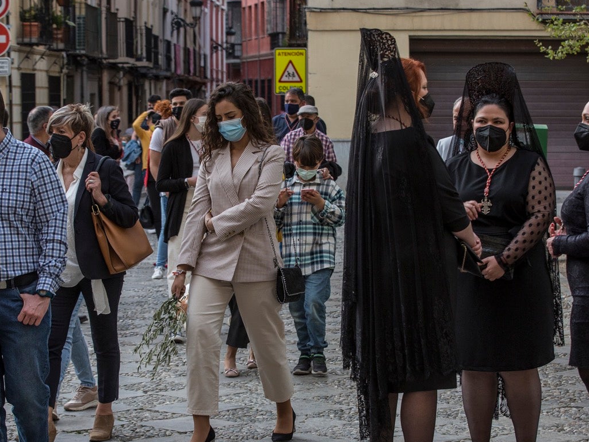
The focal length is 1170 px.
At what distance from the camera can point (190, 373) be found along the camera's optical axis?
612cm

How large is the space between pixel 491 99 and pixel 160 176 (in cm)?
454

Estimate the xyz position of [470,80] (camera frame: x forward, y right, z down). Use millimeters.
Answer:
(5729, 857, -681)

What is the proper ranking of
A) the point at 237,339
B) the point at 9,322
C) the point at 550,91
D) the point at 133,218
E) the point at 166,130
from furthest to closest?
the point at 550,91, the point at 166,130, the point at 237,339, the point at 133,218, the point at 9,322

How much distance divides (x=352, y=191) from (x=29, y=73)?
953 inches

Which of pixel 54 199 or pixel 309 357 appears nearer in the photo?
pixel 54 199

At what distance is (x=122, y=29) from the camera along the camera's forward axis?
1530 inches

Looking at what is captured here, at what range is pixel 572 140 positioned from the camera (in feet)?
90.7

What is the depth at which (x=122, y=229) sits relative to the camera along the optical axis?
648cm

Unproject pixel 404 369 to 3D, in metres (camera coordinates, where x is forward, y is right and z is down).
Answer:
(5.14, 0.48, 0.65)

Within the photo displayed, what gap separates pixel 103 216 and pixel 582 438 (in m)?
2.90

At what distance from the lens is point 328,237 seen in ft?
27.5

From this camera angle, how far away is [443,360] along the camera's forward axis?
16.8 ft

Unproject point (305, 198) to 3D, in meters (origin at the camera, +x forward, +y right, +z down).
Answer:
(7.92, 0.08, -0.15)

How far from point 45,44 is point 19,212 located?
24052mm

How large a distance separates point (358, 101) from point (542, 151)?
1149 millimetres

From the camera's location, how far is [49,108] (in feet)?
28.5

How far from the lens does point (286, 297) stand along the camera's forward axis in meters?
6.27

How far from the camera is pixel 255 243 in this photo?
629 centimetres

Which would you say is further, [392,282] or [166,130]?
[166,130]

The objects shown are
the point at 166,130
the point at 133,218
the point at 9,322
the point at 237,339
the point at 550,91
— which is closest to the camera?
the point at 9,322

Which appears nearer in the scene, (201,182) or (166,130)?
(201,182)

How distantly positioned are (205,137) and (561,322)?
2.15m
